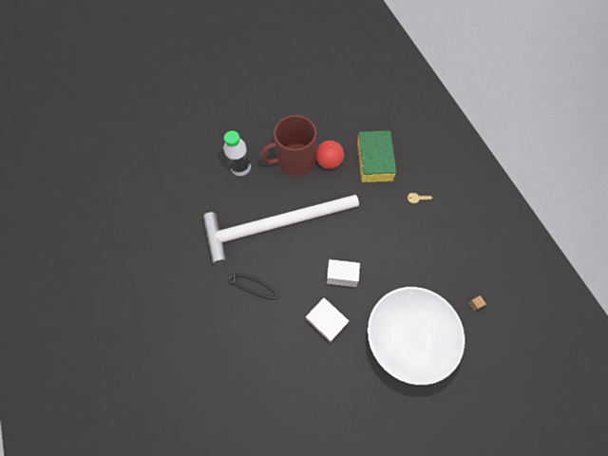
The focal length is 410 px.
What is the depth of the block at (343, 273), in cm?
80.6
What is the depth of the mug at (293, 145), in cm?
88.6
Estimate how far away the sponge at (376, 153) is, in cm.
97.1
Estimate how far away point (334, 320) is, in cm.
77.2
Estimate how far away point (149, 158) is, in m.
0.95
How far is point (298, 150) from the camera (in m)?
0.83
